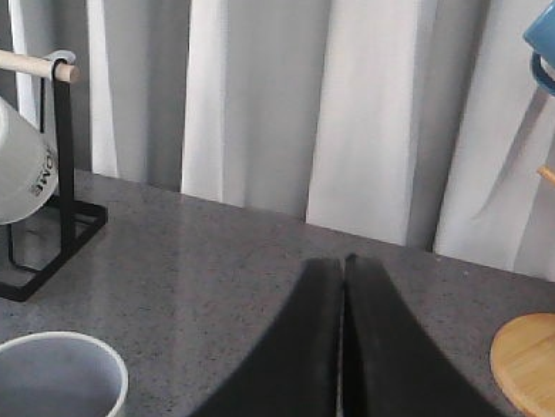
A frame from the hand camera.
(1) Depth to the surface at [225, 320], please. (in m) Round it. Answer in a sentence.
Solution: The surface at [225, 320] lies at roughly 0.58 m from the camera.
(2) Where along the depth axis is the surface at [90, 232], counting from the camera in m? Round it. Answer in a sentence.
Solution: In this image, the depth of the surface at [90, 232] is roughly 0.67 m.
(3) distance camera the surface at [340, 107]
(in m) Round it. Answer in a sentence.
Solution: In camera coordinates, the surface at [340, 107] has a depth of 0.65 m.
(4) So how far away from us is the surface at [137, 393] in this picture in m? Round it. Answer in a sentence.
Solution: Measured from the camera, the surface at [137, 393] is 0.52 m away.
